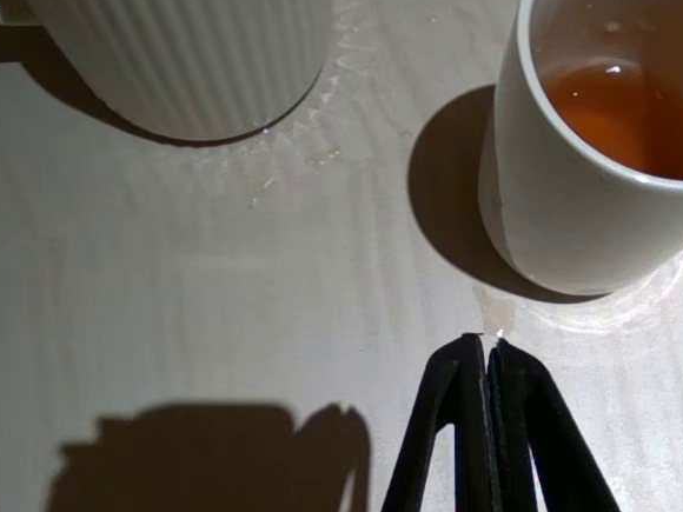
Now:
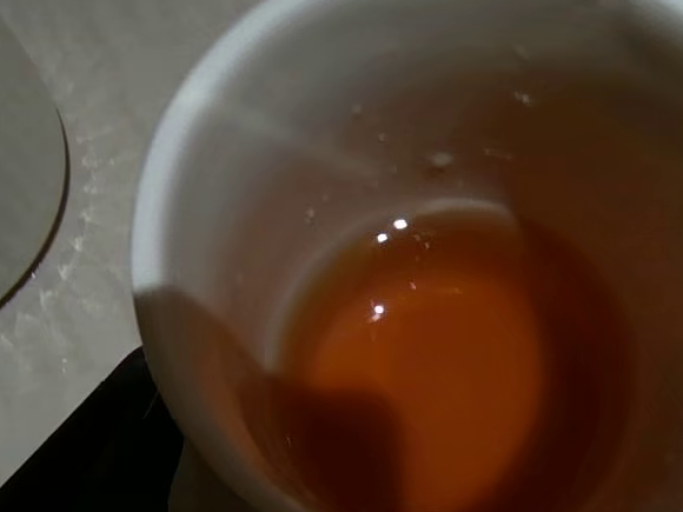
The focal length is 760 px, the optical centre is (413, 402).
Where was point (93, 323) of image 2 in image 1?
[344, 133]
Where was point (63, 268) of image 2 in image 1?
[324, 96]
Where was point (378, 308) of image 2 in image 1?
hidden
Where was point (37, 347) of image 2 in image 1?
[306, 146]
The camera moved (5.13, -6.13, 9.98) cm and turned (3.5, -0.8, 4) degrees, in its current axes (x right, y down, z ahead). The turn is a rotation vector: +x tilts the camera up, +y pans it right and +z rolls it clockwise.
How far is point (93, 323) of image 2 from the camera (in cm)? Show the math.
Same point in image 1: (344, 133)
Lens distortion: small
Without the rotation = (344, 133) rotated by (-3.5, 0.8, -4) degrees = (339, 189)
Disparity in x = 339 - 93 = 246 px
Pixels from centre = 339 - 413 = -74 px
Depth = (focal length · move right - pixels from centre · move ahead) / disparity = (760 · 5.13 - (-74) · 9.98) / 246 = (3898.8 - (-738.52)) / 246 = 4637.32 / 246 = 18.9 cm
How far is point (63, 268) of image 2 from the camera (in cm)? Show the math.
Same point in image 1: (324, 96)
Lens distortion: small
Without the rotation = (324, 96) rotated by (-3.5, 0.8, -4) degrees = (318, 156)
Disparity in x = 318 - 63 = 255 px
Pixels from centre = 318 - 413 = -95 px
Depth = (focal length · move right - pixels from centre · move ahead) / disparity = (760 · 5.13 - (-95) · 9.98) / 255 = (3898.8 - (-948.1)) / 255 = 4846.9 / 255 = 19.0 cm
